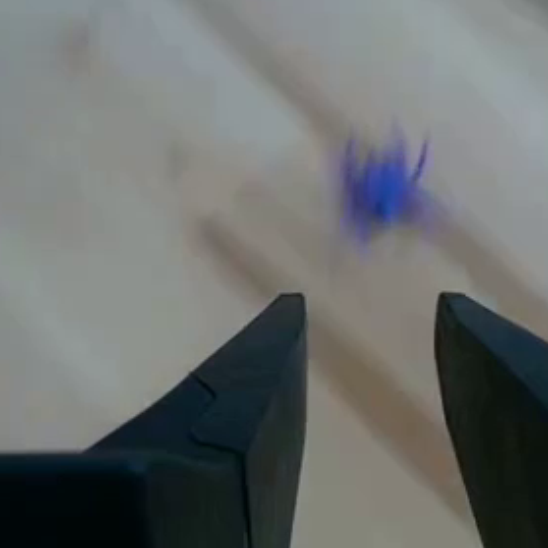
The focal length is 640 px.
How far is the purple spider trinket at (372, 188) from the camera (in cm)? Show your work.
True span ~ 2.1 cm
Opposite edges: (342, 190), (418, 185)
Apparent span = sqrt((418 - 342)**2 + (190 - 185)**2) = 76 px
Distance from the camera = focal length * true span / apparent span = 640 * 2.1 / 76 = 17.7 cm
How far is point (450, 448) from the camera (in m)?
0.159
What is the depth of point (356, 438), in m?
0.159
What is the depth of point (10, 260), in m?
0.167
